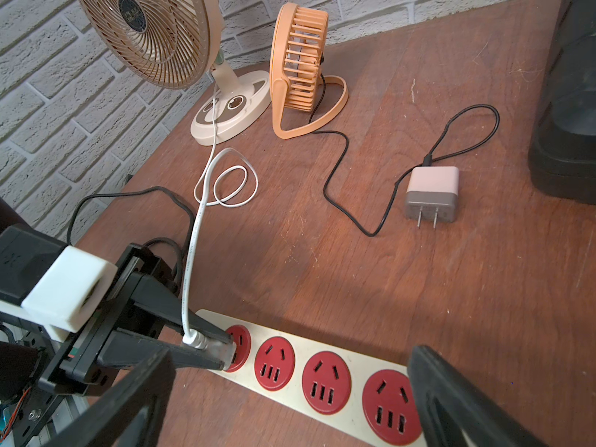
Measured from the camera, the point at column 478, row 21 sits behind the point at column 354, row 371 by 0.19 m.
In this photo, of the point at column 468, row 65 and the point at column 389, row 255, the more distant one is the point at column 468, row 65.
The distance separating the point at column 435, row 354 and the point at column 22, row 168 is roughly 0.77 m.
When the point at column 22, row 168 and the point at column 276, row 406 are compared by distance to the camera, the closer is the point at column 276, row 406.
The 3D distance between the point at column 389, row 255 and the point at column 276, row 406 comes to 0.15 m.
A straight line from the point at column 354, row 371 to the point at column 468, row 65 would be 0.37 m long.
